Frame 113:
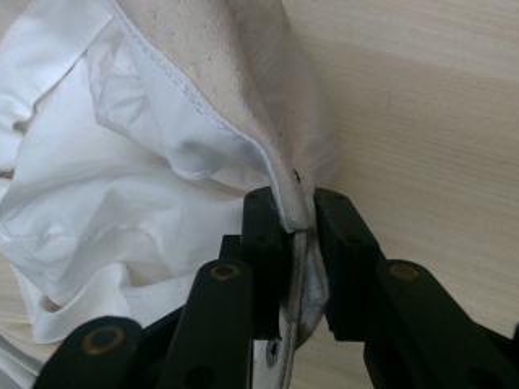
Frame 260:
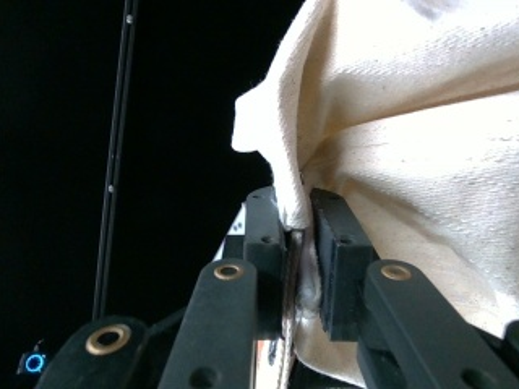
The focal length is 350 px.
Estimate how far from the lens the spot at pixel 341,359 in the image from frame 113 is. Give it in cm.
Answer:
approximately 18.3 centimeters
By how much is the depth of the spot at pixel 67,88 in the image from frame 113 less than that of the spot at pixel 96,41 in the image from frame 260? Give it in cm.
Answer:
86.8 centimeters
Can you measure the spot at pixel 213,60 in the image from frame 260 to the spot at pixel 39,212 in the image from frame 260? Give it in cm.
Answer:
approximately 74.0 centimeters
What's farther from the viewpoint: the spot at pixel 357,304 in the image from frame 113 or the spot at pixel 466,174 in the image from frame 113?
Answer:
the spot at pixel 466,174 in the image from frame 113
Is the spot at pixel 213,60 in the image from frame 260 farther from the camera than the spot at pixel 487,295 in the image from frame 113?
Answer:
yes
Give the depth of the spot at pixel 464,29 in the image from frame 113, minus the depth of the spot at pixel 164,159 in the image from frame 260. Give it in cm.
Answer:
-103.8 centimeters
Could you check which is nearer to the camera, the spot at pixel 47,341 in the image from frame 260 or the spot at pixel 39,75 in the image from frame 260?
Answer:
the spot at pixel 39,75 in the image from frame 260
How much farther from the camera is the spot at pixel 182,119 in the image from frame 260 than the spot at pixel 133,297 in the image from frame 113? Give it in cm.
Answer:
101.1 centimeters
